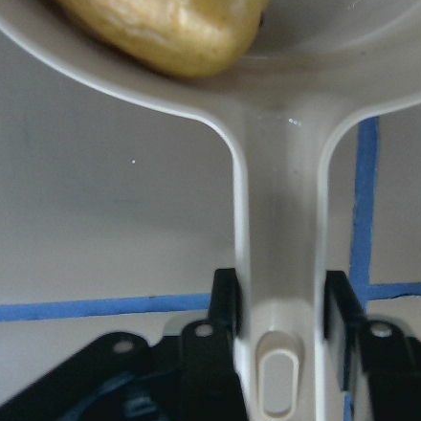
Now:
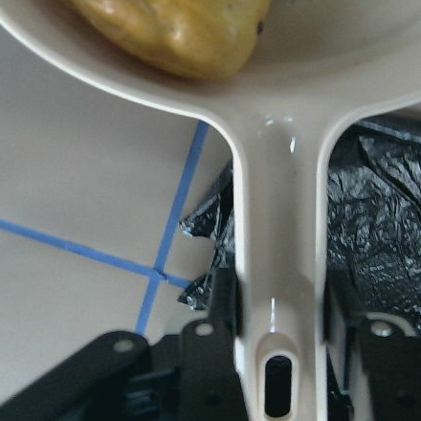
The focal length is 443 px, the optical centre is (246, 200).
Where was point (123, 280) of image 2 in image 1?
out of view
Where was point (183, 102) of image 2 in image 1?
moved
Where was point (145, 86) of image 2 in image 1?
moved
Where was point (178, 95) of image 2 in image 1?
moved
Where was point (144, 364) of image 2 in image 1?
on the gripper
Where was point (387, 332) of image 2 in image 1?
on the gripper
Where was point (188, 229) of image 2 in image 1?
out of view
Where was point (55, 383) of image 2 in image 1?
on the gripper
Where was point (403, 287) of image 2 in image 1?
out of view
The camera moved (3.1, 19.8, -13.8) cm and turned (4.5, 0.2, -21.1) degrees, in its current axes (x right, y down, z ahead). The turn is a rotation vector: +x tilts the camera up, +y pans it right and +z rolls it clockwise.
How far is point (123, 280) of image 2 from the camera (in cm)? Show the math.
In image 1: out of view, so can't triangulate
Depth by eye ≈ 40.6 cm
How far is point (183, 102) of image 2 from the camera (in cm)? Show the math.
In image 1: it moved, so can't triangulate
Depth by eye ≈ 13.8 cm
